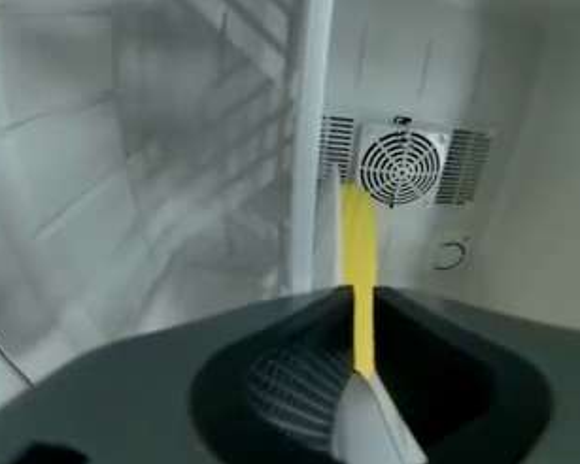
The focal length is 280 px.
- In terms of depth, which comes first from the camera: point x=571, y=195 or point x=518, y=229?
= point x=571, y=195
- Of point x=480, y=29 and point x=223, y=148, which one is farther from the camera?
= point x=223, y=148
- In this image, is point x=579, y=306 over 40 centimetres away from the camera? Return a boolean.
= False
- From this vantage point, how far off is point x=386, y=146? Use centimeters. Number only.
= 24.2
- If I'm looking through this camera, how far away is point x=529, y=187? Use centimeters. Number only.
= 21.8
